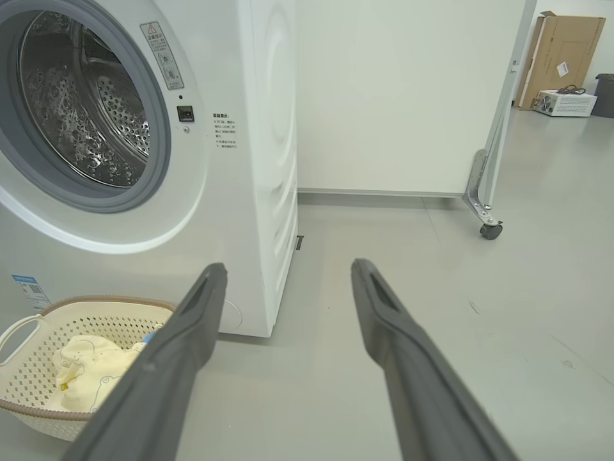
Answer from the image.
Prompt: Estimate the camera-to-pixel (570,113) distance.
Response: approx. 2489 mm

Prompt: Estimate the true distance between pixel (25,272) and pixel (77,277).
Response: approx. 131 mm

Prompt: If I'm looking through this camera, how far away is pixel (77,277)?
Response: approx. 605 mm

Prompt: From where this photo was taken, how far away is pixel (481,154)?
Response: approx. 1052 mm

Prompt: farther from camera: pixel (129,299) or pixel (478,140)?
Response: pixel (478,140)

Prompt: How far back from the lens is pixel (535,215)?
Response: approx. 1130 mm

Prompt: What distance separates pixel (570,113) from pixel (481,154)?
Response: approx. 2153 mm

